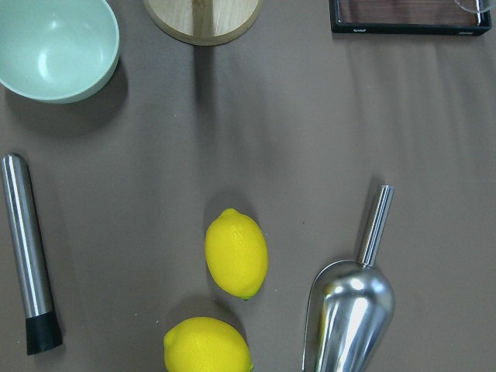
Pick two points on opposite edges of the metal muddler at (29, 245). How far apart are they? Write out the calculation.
Actual size ≈ 20.2 cm
Endpoints: (17, 155), (45, 350)
Size in pixels = √((45 − 17)² + (350 − 155)²) = 197 px
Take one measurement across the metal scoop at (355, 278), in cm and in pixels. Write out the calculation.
Actual size ≈ 7.7 cm
Endpoints: (317, 275), (387, 282)
Size in pixels = √((387 − 317)² + (282 − 275)²) = 70 px
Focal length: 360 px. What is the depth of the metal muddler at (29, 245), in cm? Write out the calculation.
Depth = focal length × actual size ÷ size in pixels = 360 × 20.2 ÷ 197 = 36.9 cm
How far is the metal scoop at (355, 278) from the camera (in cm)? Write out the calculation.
Depth = focal length × actual size ÷ size in pixels = 360 × 7.7 ÷ 70 = 39.6 cm
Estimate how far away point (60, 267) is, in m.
0.386
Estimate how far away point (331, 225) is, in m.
0.423
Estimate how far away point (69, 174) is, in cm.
40.0
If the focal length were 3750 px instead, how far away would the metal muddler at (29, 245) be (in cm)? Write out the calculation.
Depth = focal length × actual size ÷ size in pixels = 3750 × 20.2 ÷ 197 = 384.5 cm
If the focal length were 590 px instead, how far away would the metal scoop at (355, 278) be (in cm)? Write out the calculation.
Depth = focal length × actual size ÷ size in pixels = 590 × 7.7 ÷ 70 = 64.9 cm
